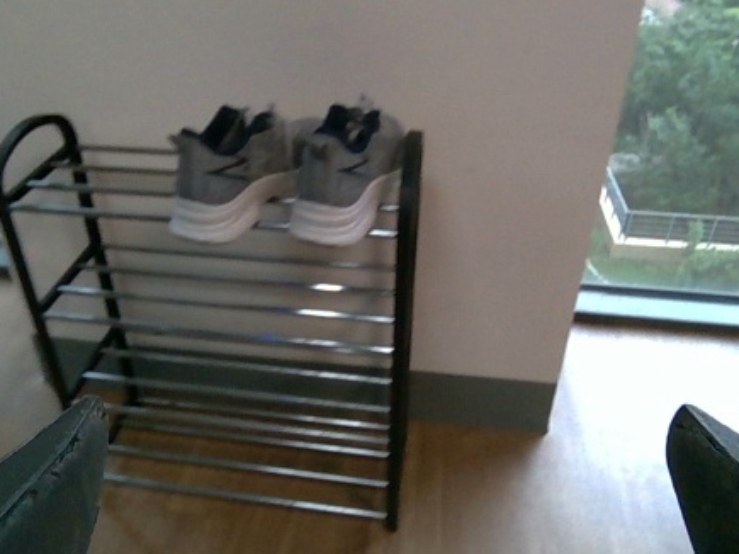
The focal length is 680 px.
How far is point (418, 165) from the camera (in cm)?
67.5
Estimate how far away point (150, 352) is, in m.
1.078
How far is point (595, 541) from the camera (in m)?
0.967
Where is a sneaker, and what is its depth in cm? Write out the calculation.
Location: (236, 163)
Opposite edges: (231, 239), (233, 110)
Span in pixels = √((233 - 231)² + (239 - 110)²) = 129 px
Physical span ≈ 12.7 cm
Distance = focal length · physical span / span in pixels = 680 · 12.7 / 129 = 66.9 cm
